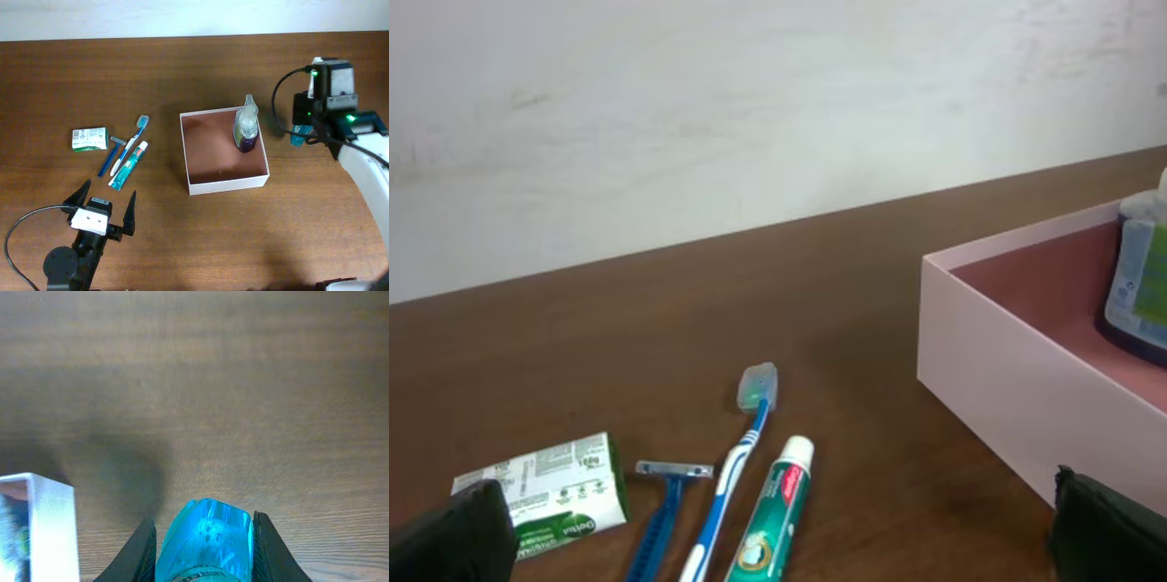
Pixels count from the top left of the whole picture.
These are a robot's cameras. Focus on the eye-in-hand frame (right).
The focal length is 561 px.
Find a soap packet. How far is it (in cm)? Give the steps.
Location: (546, 490)
Opposite edges: (528, 454), (559, 547)
Size in the image = √((559 - 528)² + (547 - 454)²) = 98 px
Actual size ≈ 5.4 cm
Depth = focal length · actual size / size in the image = 561 · 5.4 / 98 = 30.9 cm
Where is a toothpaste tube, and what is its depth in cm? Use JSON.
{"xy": [771, 517], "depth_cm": 27.3}
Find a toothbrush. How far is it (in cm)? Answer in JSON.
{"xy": [752, 393], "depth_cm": 36.9}
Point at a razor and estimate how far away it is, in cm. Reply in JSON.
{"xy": [668, 473], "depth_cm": 31.3}
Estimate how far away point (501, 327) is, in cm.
50.1
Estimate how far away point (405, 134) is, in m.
0.50
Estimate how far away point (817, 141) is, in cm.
61.2
